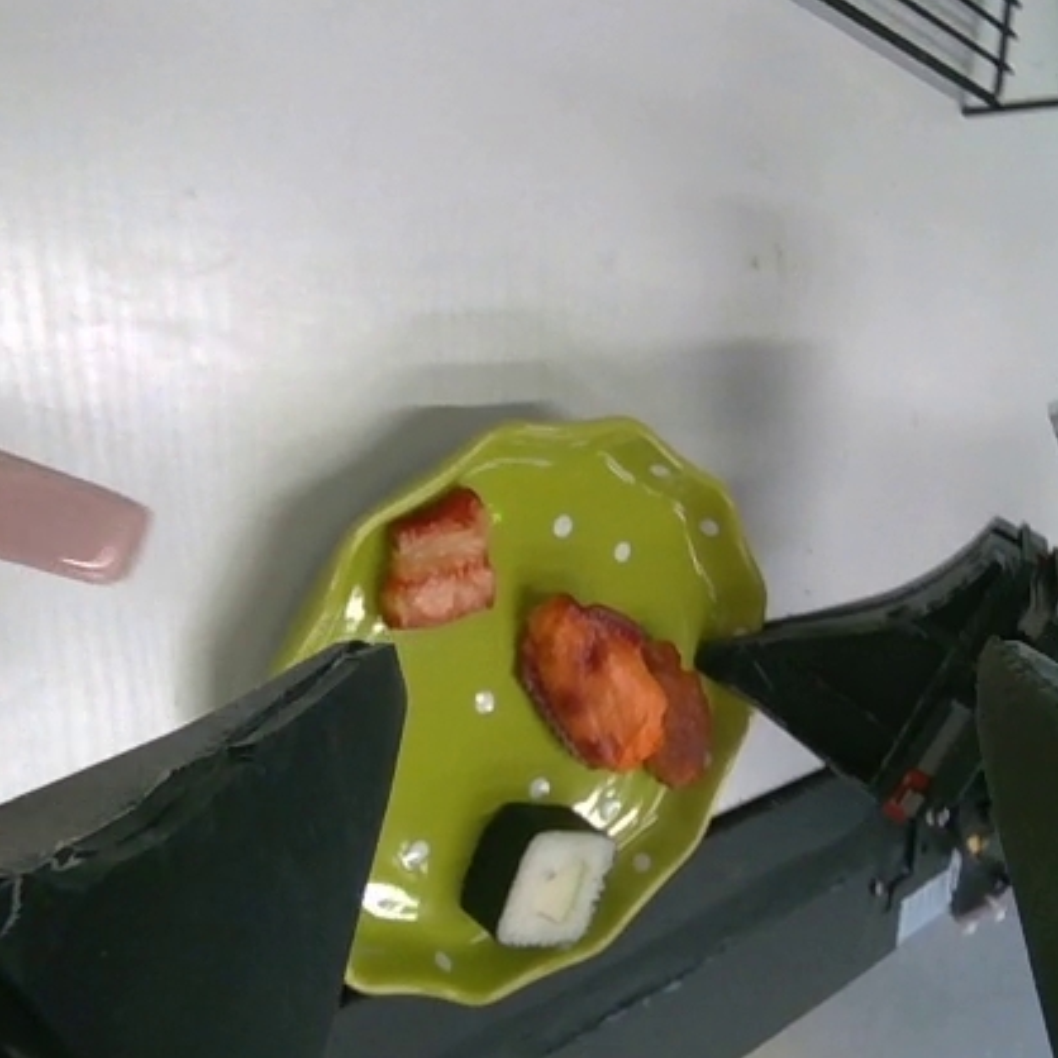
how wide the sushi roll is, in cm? 4.6 cm, roughly.
